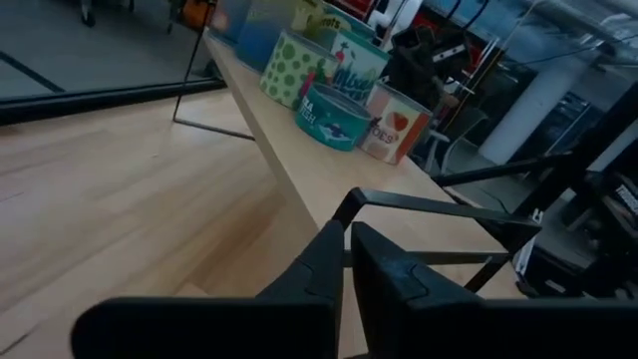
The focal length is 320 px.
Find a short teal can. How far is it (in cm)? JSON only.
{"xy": [333, 119], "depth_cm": 25.9}
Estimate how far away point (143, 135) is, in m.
0.418
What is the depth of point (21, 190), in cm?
26.5
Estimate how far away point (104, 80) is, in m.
2.279
